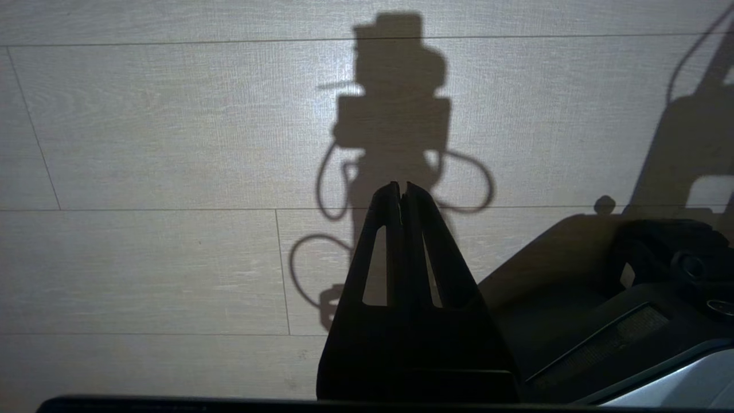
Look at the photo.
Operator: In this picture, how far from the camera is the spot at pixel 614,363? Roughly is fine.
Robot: The depth is 28 centimetres.
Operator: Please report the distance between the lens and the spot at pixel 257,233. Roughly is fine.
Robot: The spot at pixel 257,233 sits about 49 centimetres away.
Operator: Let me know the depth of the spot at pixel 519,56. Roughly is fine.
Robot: About 41 centimetres from the camera.
